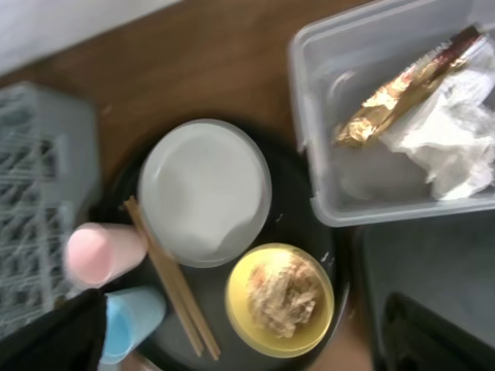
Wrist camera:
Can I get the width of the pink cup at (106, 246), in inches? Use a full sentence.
Width-wise, the pink cup at (106, 246) comes in at 4.0 in.
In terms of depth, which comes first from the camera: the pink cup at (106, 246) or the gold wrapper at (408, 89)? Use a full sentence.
Out of the pink cup at (106, 246) and the gold wrapper at (408, 89), closest to the camera is the gold wrapper.
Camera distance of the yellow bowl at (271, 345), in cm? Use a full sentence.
The depth of the yellow bowl at (271, 345) is 38.4 cm.
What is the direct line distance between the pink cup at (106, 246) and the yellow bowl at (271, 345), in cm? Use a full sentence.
In the real scene, the pink cup at (106, 246) and the yellow bowl at (271, 345) are separated by 23.3 cm, point to point.
